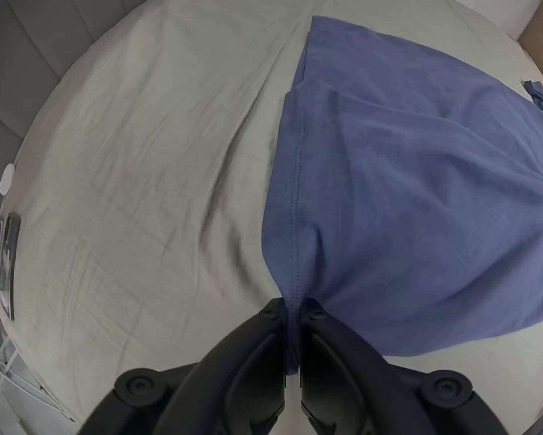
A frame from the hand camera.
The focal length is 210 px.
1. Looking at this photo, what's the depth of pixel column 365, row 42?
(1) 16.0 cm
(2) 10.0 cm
(1) 16.0 cm
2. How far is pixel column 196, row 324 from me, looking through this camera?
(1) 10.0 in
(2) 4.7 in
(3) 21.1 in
(2) 4.7 in
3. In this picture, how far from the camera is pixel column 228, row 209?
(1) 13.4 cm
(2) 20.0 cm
(1) 13.4 cm
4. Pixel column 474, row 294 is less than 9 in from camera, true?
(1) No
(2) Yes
(2) Yes
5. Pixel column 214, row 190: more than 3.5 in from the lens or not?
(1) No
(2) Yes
(2) Yes
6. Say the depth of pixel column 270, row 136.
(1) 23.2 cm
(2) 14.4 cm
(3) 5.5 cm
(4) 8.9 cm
(2) 14.4 cm
